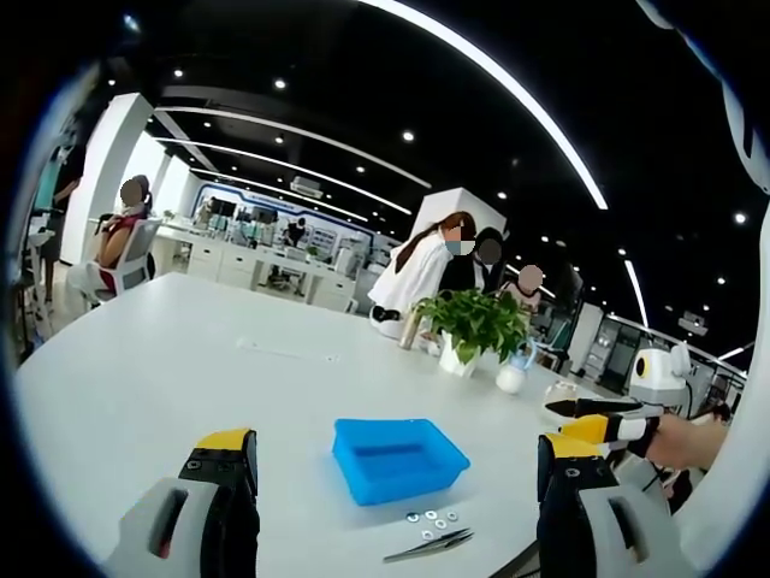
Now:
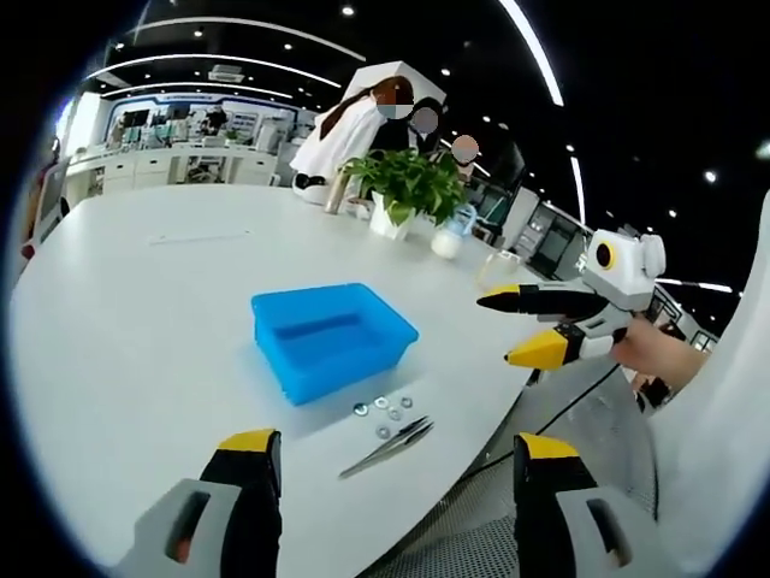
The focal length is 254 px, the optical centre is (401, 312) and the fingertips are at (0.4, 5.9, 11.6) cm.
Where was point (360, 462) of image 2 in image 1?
[403, 553]
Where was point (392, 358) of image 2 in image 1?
[446, 481]
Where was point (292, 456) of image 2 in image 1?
[349, 540]
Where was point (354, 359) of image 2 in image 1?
[413, 478]
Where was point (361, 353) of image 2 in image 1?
[420, 475]
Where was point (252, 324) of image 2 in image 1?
[331, 440]
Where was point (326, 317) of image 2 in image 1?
[395, 443]
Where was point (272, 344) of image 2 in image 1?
[349, 459]
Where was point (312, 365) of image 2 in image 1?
[379, 479]
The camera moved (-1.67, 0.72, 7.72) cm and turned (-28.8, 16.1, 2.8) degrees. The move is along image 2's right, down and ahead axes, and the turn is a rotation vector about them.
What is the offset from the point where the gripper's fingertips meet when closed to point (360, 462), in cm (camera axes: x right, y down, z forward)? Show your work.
Match in image 1: (403, 553)
Lens distortion: too large to triangulate
Estimated depth ≈ 20.1 cm
Right of the camera ≈ -3.7 cm
Down from the camera ≈ 13.7 cm
From the fingertips = (right, down, depth) - fingertips = (-3.7, 13.7, 20.1) - (0.4, 5.9, 11.6) = (-4.1, 7.8, 8.5) cm
Is that point where the fingertips would close? no
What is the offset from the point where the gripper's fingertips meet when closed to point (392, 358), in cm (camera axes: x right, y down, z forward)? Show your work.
Match in image 1: (446, 481)
Lens distortion: too large to triangulate
Estimated depth ≈ 30.5 cm
Right of the camera = (x - centre x) × depth / focal length = (392 - 401) × 30.5 / 254 = -1.1 cm
Down from the camera = (y - centre y) × depth / focal length = (358 - 312) × 30.5 / 254 = 5.5 cm
From the fingertips = (right, down, depth) - fingertips = (-1.1, 5.5, 30.5) - (0.4, 5.9, 11.6) = (-1.5, -0.4, 18.9) cm
Is that point where the fingertips would close? no
